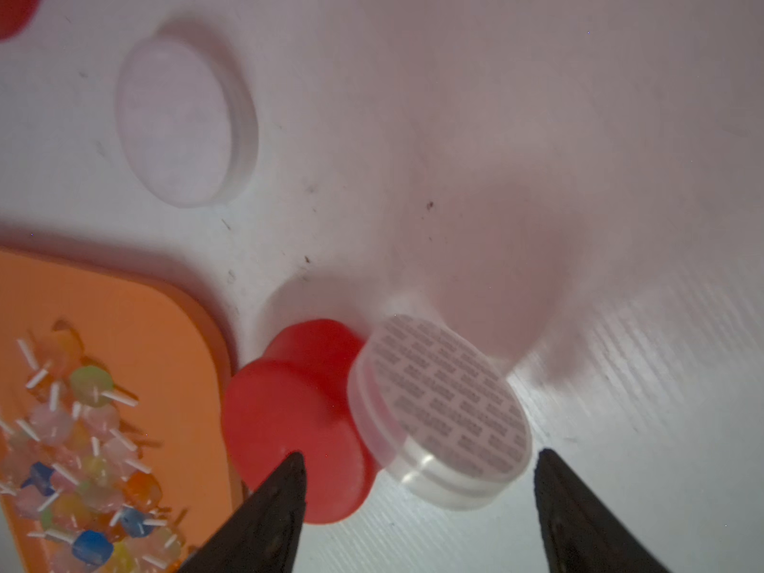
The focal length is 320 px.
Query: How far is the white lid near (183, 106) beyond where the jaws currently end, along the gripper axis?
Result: 7.0 centimeters
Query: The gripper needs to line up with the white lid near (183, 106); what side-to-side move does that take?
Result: left by 9.0 centimeters
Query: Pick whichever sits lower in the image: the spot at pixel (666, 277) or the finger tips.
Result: the finger tips
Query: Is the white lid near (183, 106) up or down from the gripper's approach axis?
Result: up
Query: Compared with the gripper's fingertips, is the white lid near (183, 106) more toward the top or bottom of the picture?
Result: top
